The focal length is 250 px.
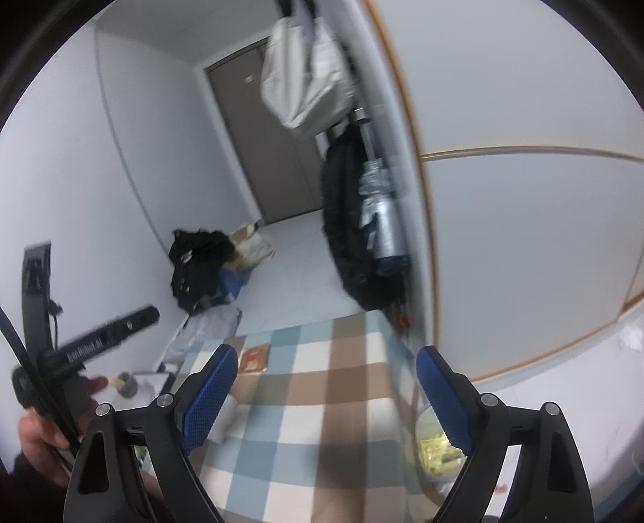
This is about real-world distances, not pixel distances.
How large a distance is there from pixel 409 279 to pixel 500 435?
0.497m

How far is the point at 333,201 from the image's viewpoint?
0.487 metres

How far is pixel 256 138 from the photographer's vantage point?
2136 mm

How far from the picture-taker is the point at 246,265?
1.716m

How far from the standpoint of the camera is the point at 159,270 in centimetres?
120.5

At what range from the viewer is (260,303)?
4.516 feet

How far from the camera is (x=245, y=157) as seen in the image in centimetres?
225.3

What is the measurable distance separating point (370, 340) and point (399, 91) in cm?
36.3

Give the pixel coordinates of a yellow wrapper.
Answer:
(434, 447)

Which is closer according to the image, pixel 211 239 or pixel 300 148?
pixel 211 239

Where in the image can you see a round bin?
[430,473]

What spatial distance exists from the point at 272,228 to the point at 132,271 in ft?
5.256

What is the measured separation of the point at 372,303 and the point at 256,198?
7.542 ft

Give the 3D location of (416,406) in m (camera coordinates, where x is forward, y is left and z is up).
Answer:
(0.445, -0.184, -0.266)

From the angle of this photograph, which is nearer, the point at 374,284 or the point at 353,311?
the point at 374,284

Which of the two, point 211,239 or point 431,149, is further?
point 211,239

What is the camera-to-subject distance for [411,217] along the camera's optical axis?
1.085 feet

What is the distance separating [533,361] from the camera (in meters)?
0.491

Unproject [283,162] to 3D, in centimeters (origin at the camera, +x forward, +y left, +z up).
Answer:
(227.6, 44.3, 116.5)
